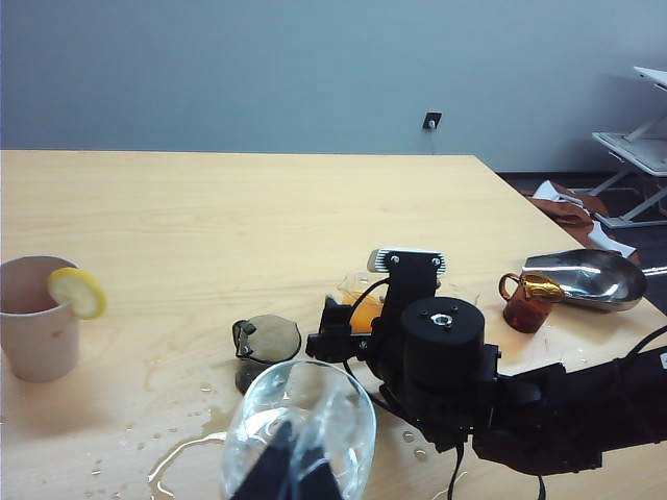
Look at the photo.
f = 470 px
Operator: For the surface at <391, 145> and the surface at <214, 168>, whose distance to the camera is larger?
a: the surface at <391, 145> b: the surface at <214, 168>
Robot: a
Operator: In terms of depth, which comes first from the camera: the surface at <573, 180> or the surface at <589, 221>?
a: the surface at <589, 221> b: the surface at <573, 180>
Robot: a
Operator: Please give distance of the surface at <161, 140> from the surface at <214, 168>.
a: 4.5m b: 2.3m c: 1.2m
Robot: c
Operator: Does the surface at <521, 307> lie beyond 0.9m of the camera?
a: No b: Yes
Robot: a
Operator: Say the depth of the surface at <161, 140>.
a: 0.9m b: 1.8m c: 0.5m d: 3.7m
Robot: b
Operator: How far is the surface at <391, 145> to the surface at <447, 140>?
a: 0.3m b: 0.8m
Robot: a
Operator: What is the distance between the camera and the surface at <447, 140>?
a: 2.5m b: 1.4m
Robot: a
